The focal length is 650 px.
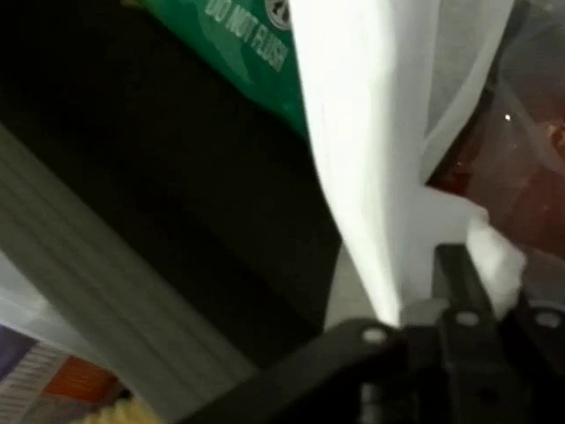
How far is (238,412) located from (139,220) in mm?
155

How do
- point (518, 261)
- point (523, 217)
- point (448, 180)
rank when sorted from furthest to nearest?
1. point (448, 180)
2. point (523, 217)
3. point (518, 261)

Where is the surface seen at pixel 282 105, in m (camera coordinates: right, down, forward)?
(0.000, -0.053, 0.325)

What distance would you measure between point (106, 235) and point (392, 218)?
0.258 ft

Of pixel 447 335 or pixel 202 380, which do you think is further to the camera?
pixel 202 380

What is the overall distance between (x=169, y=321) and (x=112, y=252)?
26 millimetres

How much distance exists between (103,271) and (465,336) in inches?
4.07

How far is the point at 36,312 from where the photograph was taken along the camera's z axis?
0.223 meters

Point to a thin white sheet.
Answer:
(366,76)

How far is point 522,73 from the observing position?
0.251m

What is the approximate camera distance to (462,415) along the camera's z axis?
0.291 feet

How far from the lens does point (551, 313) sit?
4.87 inches

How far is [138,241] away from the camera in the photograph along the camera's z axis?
191 mm

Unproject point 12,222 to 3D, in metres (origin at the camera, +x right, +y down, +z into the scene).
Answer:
(-0.075, 0.003, 0.192)

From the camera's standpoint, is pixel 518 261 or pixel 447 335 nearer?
pixel 447 335

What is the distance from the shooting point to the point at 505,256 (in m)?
0.152

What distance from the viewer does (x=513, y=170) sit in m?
0.271

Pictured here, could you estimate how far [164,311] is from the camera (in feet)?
0.569
